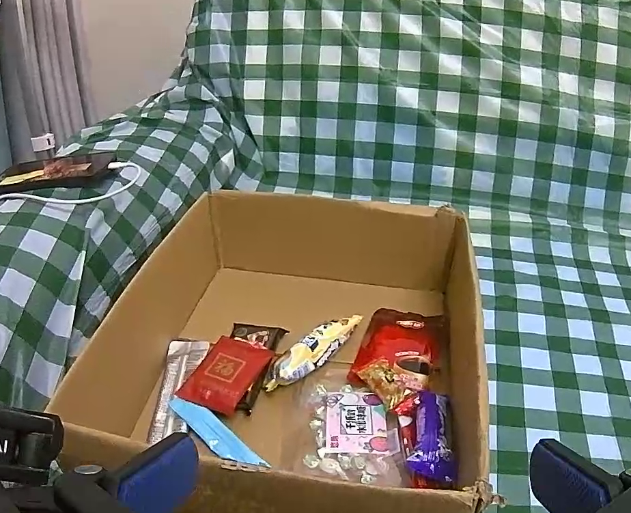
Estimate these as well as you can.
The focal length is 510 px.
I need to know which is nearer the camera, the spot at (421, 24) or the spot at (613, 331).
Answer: the spot at (613, 331)
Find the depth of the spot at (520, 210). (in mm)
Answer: 740mm.
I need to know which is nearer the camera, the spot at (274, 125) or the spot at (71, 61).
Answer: That would be the spot at (274, 125).
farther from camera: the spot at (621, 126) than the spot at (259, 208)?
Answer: Yep
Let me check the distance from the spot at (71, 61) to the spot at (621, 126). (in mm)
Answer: About 1101mm apart.
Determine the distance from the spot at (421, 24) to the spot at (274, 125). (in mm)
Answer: Just about 277mm.
